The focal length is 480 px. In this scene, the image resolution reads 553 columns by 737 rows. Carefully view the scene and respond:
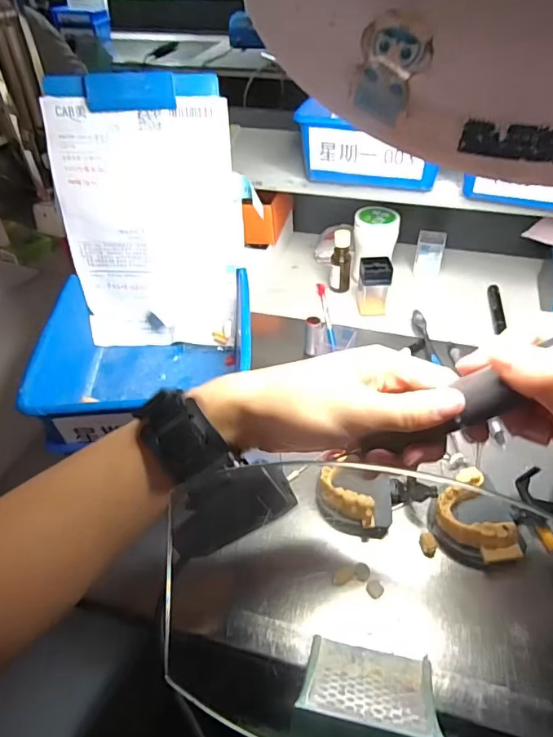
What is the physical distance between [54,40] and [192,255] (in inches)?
54.73

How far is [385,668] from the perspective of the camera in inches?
11.16

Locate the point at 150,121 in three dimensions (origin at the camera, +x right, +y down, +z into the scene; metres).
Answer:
(-0.104, -0.204, 0.421)

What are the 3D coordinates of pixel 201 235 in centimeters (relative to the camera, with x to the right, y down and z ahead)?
(-6.8, -12.1, 45.5)

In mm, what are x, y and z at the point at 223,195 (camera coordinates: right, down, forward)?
(-46, -153, 443)

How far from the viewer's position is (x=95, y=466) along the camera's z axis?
10.37 inches

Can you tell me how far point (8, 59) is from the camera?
0.59 metres

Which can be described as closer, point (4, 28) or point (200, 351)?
point (200, 351)

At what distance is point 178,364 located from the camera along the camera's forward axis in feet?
1.49

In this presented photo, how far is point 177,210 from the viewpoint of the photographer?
1.469 feet

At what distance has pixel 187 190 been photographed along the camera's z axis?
44.2 cm

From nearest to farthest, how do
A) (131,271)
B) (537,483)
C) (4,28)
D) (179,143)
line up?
1. (537,483)
2. (179,143)
3. (131,271)
4. (4,28)

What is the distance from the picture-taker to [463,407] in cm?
24.5

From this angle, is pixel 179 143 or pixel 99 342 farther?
pixel 99 342

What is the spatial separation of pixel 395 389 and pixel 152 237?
0.948 ft

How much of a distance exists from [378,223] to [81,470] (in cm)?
46.3

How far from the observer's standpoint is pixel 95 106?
0.42 metres

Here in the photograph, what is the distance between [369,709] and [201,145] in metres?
0.43

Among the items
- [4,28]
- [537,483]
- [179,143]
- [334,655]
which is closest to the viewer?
[334,655]

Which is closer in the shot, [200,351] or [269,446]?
[269,446]

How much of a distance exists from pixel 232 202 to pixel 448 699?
16.48 inches

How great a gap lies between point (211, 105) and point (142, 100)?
0.182ft

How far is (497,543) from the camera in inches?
12.95
